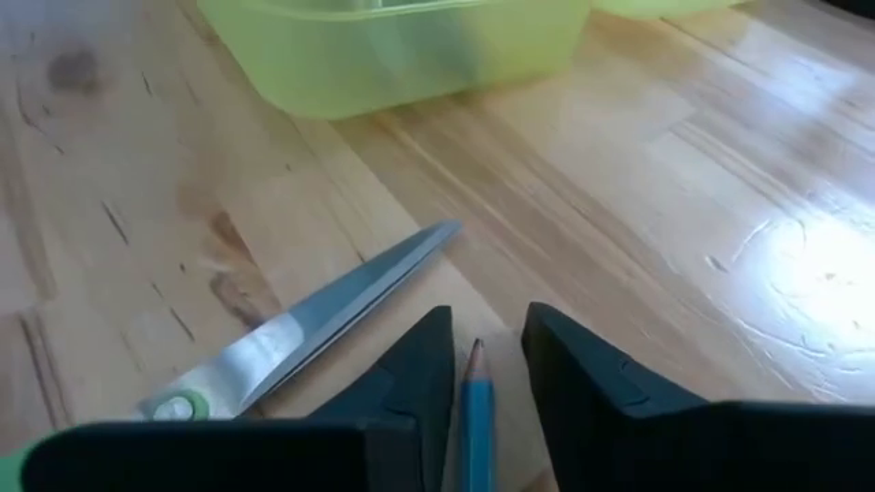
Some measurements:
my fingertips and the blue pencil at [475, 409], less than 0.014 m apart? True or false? false
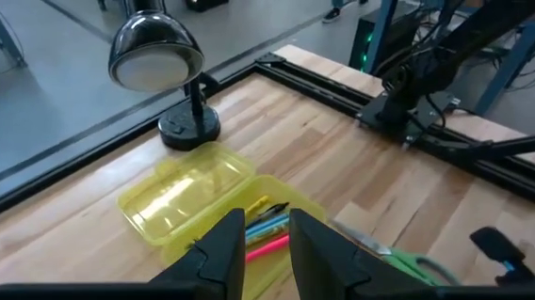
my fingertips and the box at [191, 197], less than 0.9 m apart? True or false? true
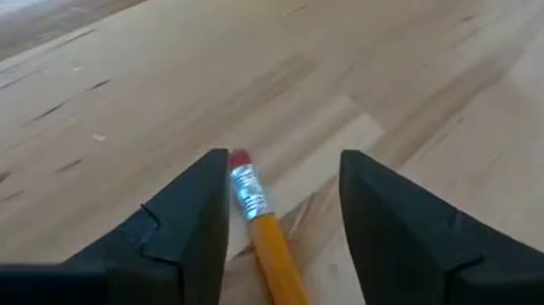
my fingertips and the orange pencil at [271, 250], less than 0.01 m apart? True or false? false
